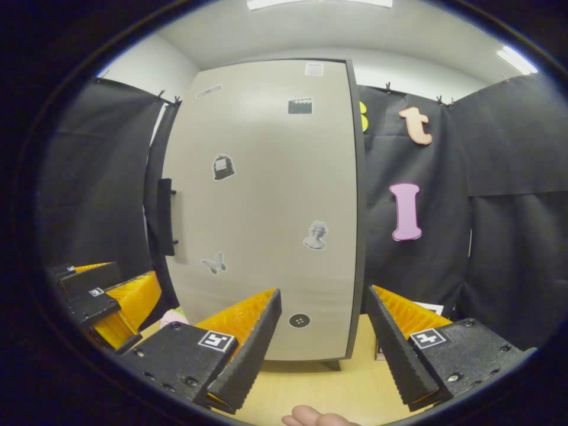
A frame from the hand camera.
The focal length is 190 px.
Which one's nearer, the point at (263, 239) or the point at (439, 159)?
The point at (263, 239)
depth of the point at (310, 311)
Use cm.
About 31.2 cm
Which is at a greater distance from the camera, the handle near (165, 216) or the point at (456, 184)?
The point at (456, 184)
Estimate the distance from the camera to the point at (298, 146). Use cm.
About 30.4 cm
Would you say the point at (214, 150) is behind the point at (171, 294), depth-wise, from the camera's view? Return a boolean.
False
